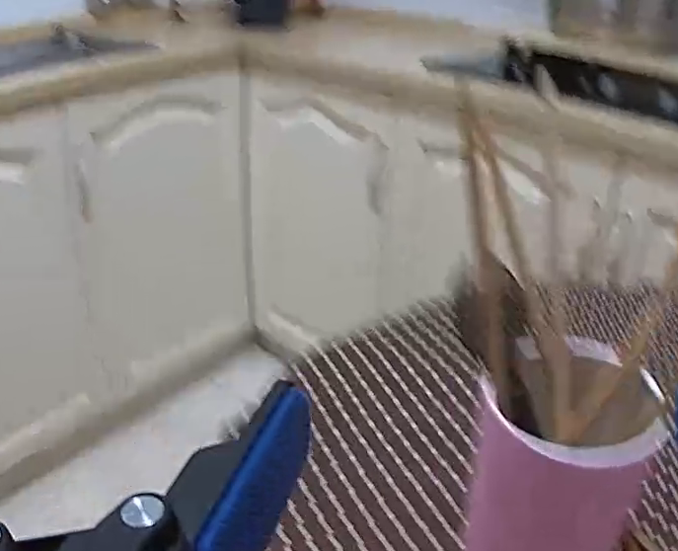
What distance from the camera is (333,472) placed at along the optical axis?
352 millimetres

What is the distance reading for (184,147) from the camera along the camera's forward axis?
1213mm

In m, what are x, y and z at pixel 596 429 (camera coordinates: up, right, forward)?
(-0.075, 0.119, 0.264)

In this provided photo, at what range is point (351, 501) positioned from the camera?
0.332 m

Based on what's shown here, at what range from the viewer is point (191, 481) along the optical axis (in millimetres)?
89

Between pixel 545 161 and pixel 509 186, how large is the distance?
8.0cm

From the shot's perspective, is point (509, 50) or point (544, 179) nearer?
point (544, 179)

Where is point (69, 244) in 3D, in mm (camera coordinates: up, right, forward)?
(49, -519, 1078)

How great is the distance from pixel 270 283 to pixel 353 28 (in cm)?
67.2

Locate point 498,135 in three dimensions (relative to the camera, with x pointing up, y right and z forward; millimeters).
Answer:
(221, 248, 916)

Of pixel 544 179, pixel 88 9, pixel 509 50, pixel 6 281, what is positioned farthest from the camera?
pixel 88 9

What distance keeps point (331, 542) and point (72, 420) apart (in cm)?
108.5

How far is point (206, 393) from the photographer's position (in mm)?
1454

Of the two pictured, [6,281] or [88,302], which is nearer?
[6,281]

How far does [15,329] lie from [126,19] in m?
0.931

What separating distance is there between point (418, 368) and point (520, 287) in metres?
0.191

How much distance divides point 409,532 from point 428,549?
0.59 inches

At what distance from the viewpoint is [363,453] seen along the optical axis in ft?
1.198

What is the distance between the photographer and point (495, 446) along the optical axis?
0.811 feet

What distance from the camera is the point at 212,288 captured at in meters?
1.423

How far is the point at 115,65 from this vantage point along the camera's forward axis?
1023 mm

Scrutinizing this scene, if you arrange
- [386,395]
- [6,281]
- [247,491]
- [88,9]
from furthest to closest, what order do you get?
1. [88,9]
2. [6,281]
3. [386,395]
4. [247,491]

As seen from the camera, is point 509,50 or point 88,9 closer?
point 509,50
